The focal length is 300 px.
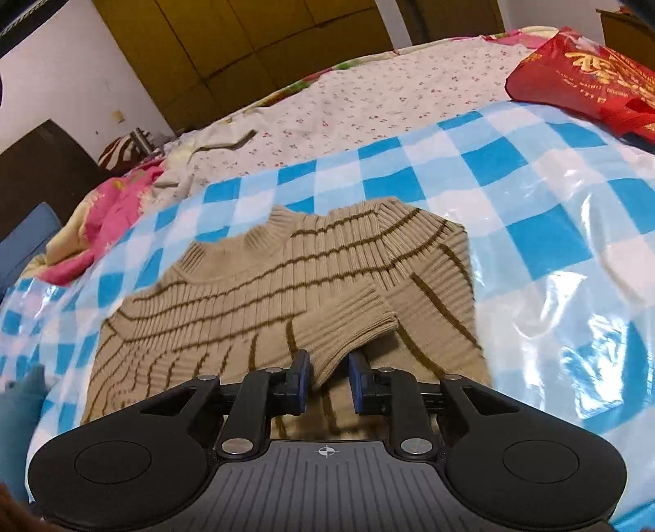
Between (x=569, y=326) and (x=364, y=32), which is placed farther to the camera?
(x=364, y=32)

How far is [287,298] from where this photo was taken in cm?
23.6

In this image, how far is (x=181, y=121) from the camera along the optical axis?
181.6cm

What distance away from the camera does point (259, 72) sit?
1613 mm

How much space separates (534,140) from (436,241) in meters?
0.168

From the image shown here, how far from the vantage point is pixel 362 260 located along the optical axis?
230mm

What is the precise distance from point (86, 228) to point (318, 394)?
2.699ft

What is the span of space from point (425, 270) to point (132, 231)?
18.92 inches

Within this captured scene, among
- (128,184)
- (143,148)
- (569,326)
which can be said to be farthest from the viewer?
(143,148)

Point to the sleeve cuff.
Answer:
(348, 323)

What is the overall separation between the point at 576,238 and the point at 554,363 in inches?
3.88

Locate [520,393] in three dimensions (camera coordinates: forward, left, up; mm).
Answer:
(142, -110, -63)

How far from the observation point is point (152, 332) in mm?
285

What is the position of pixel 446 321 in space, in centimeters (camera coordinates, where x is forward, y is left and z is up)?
(16.6, -6.7, -2.1)

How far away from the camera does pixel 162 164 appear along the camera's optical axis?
886mm

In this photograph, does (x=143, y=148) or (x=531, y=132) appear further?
(x=143, y=148)

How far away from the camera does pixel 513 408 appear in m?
0.066

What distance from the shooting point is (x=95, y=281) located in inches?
16.02
